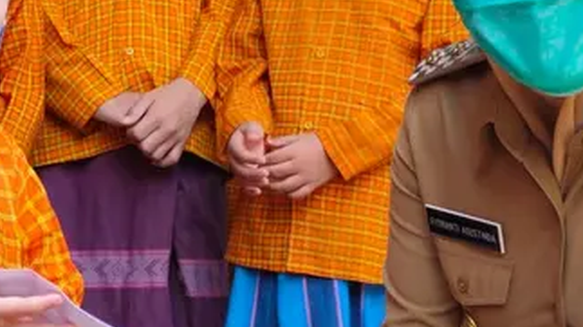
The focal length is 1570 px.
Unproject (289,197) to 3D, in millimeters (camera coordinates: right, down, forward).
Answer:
(-4, 72, 3299)

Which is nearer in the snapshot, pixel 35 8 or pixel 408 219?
pixel 408 219

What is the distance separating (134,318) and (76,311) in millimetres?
1612

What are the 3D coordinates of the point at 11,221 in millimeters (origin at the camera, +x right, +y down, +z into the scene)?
(-358, 74, 1996)

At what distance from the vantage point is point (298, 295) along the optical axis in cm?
333

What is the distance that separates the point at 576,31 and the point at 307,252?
157 cm

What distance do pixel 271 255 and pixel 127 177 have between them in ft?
1.17

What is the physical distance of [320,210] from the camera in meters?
3.33

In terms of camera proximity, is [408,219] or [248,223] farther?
[248,223]

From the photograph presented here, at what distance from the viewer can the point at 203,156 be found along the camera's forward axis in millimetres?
3464

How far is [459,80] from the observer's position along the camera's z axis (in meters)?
2.10

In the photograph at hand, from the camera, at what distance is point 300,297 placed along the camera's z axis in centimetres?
333

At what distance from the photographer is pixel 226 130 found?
11.0 ft

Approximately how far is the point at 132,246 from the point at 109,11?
51cm

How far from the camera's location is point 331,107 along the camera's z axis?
3.34m

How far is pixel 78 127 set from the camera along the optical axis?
3.32 m

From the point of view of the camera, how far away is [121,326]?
3367 millimetres

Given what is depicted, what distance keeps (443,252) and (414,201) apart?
0.09m

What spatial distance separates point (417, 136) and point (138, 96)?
4.34ft

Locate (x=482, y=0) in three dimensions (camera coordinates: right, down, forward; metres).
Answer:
(0.22, -0.19, 1.85)

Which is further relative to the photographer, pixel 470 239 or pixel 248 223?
pixel 248 223
